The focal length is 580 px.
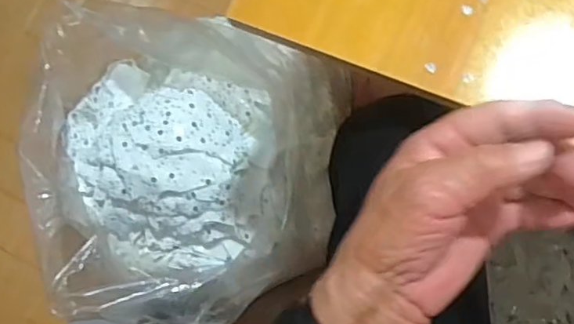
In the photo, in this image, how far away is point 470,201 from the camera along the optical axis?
25.1 cm

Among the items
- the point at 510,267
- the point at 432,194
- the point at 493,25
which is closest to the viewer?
the point at 432,194

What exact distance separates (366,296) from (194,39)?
0.47 metres

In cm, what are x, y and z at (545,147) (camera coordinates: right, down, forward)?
(11.5, -0.6, 24.9)

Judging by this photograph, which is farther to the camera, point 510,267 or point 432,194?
point 510,267

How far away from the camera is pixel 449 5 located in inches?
14.84

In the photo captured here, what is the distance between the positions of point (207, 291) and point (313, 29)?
1.160 ft

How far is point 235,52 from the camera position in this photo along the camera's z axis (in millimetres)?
662

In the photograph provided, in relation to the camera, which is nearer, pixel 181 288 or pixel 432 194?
pixel 432 194

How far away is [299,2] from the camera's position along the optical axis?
0.40m

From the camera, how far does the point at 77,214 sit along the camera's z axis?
2.267ft

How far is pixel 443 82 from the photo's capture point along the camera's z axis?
36.7cm

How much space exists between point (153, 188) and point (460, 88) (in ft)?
1.25

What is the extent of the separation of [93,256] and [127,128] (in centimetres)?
14.6

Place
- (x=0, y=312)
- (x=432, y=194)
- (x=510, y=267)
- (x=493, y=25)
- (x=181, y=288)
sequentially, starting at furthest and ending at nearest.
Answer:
(x=0, y=312) → (x=510, y=267) → (x=181, y=288) → (x=493, y=25) → (x=432, y=194)

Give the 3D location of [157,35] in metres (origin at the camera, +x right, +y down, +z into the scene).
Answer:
(-0.144, -0.138, 0.692)

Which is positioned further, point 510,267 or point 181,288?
point 510,267

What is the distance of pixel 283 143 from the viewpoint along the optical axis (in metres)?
0.60

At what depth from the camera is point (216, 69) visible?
669 mm

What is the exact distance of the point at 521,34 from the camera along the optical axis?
0.36m

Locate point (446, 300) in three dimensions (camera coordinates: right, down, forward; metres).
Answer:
(0.081, 0.071, 0.280)

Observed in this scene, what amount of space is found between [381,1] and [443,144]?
0.15 metres

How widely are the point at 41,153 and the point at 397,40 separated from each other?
1.443 feet
